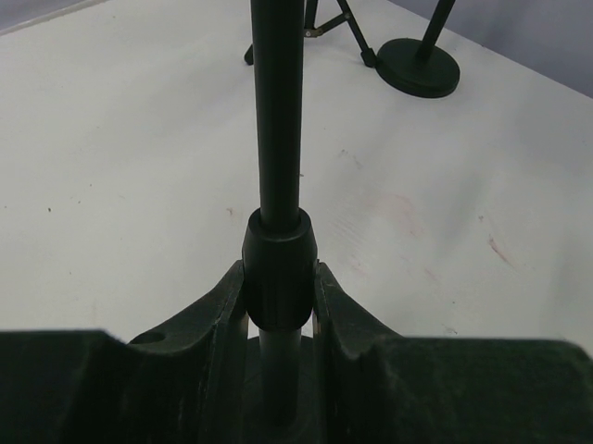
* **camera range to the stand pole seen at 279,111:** 84 mm.
